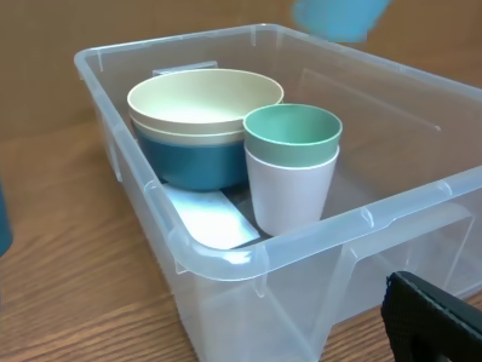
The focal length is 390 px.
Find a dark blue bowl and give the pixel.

(x=193, y=162)

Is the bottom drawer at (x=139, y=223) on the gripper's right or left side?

Bottom drawer not visible

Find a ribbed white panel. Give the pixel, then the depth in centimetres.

Can't see any ribbed white panel

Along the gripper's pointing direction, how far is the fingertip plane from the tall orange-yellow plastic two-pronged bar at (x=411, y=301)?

Not in this picture

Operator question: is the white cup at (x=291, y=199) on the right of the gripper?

Yes

